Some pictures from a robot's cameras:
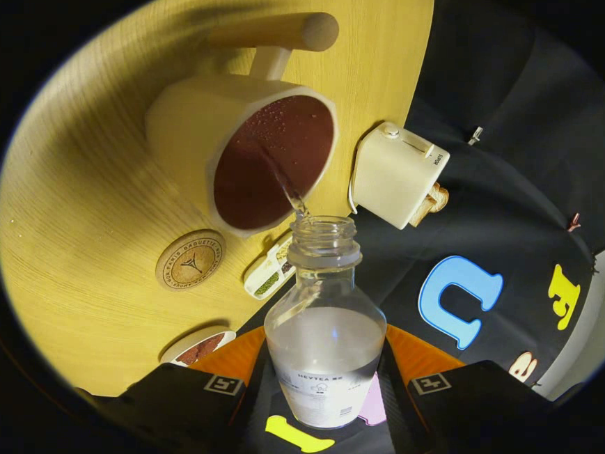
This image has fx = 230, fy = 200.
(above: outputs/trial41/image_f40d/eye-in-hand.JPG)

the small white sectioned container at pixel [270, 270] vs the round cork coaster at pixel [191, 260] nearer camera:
The round cork coaster.
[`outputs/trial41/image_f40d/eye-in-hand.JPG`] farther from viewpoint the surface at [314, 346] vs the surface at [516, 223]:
The surface at [516, 223].
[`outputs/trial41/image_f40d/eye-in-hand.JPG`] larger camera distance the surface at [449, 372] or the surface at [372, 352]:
The surface at [372, 352].
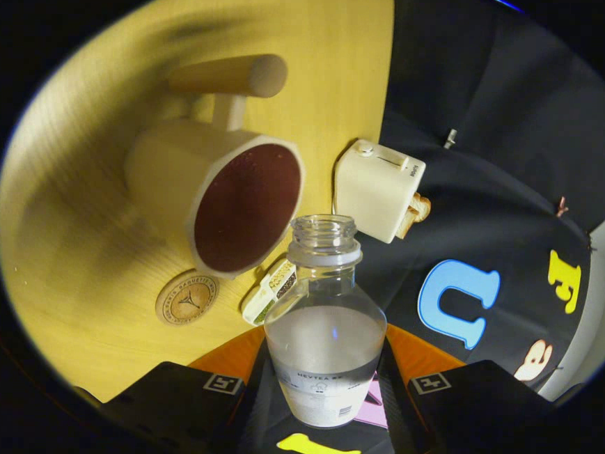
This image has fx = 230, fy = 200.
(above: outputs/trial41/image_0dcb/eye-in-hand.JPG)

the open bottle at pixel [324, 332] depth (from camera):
3.5 in.
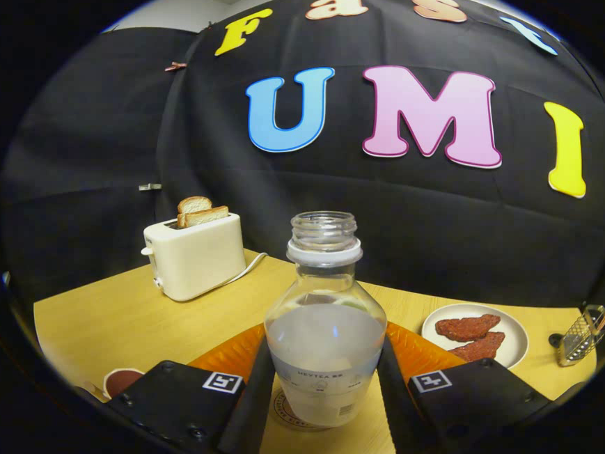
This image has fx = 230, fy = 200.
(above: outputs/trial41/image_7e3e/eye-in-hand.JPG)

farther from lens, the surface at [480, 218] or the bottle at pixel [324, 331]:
The surface at [480, 218].
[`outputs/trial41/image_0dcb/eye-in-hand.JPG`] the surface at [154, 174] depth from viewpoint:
3.4 in.
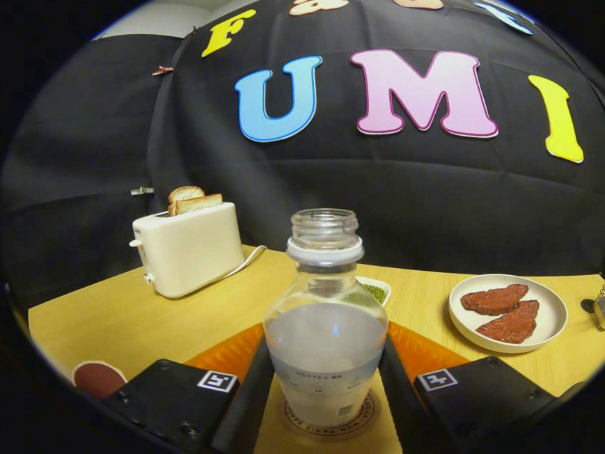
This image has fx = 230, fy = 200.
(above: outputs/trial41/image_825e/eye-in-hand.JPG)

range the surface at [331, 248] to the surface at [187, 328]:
12.1 in.
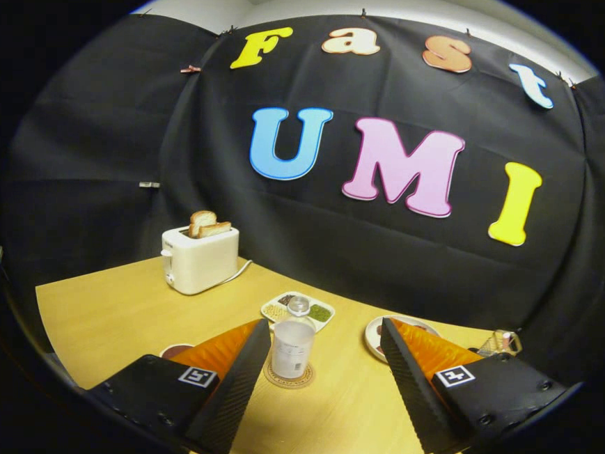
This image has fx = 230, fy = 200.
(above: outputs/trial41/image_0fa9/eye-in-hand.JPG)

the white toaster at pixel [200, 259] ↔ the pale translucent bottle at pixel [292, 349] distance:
14.6 in.
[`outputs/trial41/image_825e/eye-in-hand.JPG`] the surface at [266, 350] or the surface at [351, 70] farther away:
The surface at [351, 70].
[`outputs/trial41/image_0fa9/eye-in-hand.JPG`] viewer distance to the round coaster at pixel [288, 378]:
11.4 in.
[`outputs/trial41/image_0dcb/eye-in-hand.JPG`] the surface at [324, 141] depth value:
14.0 in.
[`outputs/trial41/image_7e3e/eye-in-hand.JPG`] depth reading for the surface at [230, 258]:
19.5 in.
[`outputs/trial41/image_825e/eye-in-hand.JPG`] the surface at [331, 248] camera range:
3.6 in.
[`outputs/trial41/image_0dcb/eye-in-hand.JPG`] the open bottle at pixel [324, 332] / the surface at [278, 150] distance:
3.9 in.
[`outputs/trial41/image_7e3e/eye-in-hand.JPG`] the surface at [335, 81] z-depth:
20.0 in.
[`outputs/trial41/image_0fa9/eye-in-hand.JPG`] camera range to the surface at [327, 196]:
28.6 in.
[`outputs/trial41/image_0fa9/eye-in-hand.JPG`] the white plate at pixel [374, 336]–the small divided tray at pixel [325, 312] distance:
5.6 in.
